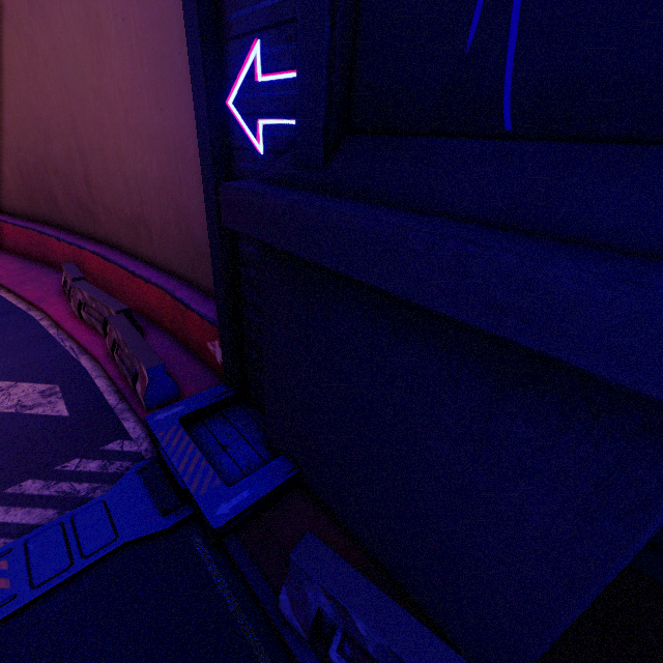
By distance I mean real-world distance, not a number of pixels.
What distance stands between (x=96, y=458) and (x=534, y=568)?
234 inches

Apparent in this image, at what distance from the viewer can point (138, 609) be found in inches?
142

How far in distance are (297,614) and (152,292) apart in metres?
7.46

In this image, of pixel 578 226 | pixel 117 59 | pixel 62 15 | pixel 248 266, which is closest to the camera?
pixel 578 226

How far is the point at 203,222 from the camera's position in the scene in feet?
21.8

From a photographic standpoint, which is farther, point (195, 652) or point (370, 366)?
point (195, 652)

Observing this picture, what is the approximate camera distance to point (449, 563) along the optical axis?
3.07m

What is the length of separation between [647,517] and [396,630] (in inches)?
83.1

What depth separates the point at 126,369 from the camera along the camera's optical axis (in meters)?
6.51

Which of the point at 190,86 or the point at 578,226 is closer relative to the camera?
the point at 578,226

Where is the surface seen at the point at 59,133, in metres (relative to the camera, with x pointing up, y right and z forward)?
(5.62, -7.71, 9.40)

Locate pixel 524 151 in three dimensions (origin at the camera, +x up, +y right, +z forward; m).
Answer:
(1.09, 1.18, 2.02)

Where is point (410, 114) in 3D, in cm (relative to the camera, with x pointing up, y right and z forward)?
(167, 61, 254)

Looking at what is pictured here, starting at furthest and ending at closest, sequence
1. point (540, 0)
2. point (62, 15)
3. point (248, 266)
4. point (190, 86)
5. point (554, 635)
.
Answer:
point (62, 15) > point (190, 86) > point (248, 266) > point (554, 635) > point (540, 0)

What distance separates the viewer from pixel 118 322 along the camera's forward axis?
7004 mm

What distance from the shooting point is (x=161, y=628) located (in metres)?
3.49

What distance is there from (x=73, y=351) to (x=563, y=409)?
9371mm

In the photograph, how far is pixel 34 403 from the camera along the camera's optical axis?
621 centimetres

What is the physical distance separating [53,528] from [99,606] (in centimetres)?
127

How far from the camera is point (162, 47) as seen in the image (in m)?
5.73

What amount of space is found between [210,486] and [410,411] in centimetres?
315

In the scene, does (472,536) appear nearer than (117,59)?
Yes

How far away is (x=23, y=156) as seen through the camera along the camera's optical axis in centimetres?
1103
